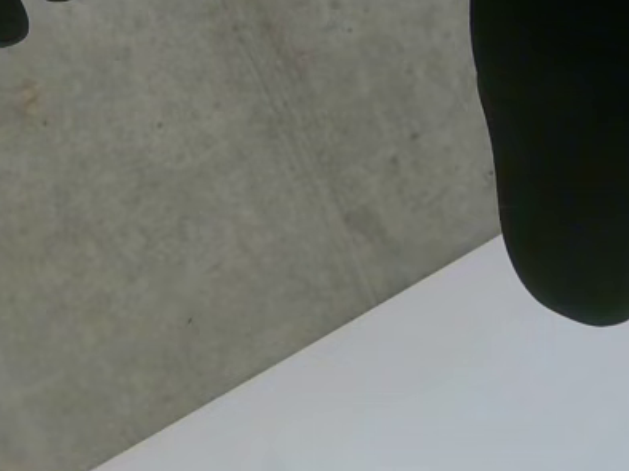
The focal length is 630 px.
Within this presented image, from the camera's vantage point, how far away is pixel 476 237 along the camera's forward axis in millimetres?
826

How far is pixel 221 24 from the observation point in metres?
0.682

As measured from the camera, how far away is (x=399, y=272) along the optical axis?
0.802 meters

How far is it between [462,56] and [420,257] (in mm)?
255

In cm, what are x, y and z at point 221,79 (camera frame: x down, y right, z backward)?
(-17.7, -10.6, -69.3)

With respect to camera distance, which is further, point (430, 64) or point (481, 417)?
point (430, 64)

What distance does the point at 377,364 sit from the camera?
67.7 cm

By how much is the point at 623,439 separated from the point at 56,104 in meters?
0.593

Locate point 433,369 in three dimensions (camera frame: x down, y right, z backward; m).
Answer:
(0.129, 0.113, -0.628)

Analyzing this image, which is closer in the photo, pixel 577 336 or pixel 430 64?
pixel 577 336

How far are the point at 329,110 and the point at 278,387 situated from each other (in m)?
0.324

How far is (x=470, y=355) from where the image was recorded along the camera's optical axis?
0.626 m

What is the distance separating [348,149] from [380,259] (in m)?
0.143

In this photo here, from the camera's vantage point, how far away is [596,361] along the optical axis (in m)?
0.551

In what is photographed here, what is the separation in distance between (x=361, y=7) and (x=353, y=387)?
0.429 metres

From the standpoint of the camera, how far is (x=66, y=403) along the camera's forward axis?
70.0 cm

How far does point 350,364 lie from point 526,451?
23.7cm

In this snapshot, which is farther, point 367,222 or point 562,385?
point 367,222

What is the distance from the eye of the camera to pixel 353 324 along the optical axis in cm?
77.8

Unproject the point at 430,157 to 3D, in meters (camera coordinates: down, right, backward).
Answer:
(-0.098, 0.142, -0.789)

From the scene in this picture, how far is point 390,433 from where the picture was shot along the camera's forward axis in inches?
22.61
